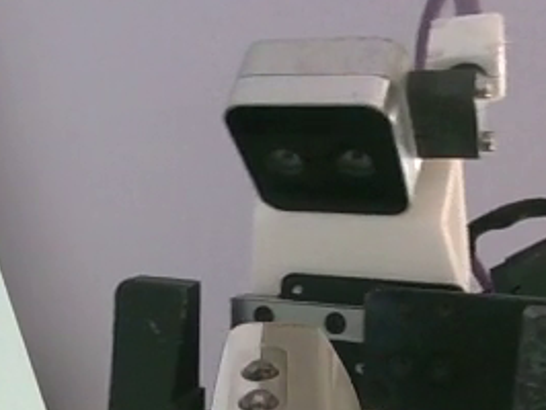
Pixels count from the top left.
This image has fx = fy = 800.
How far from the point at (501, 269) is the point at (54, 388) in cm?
63 centimeters
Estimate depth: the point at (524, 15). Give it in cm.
74 centimeters
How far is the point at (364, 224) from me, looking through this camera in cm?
22 centimeters
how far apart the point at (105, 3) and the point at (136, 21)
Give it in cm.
3 centimeters
